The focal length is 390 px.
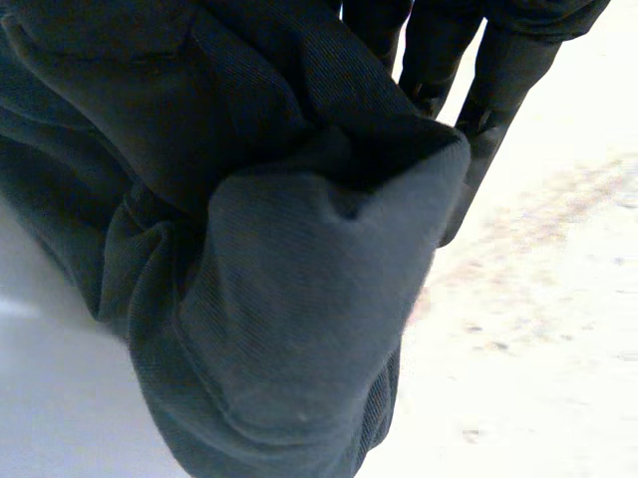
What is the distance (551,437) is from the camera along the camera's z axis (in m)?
0.48

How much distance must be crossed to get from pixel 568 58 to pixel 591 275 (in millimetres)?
354

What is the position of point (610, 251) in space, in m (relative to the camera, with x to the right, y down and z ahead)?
(0.393, 0.021, 0.518)

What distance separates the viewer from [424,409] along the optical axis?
549mm

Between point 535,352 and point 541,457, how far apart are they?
0.413 feet

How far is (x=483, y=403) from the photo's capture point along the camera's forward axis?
0.52 m

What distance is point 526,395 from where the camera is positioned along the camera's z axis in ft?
1.66

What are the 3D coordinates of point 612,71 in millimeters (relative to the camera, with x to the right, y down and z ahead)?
(449, -249, 588)

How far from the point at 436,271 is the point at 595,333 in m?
0.21

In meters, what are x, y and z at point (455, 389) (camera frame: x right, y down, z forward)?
(0.193, 0.214, 0.541)

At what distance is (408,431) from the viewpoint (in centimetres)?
53.5

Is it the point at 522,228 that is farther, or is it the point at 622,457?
the point at 522,228

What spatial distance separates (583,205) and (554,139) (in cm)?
11.3

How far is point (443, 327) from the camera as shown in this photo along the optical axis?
0.57 metres

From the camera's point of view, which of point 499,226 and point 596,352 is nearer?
point 596,352

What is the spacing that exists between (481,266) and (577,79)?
33.3 centimetres

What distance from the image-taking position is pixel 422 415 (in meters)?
0.55

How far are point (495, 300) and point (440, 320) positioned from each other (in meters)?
0.08

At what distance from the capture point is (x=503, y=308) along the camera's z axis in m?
0.55

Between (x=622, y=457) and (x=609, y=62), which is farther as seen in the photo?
(x=609, y=62)

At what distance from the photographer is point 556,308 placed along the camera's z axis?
0.52 meters
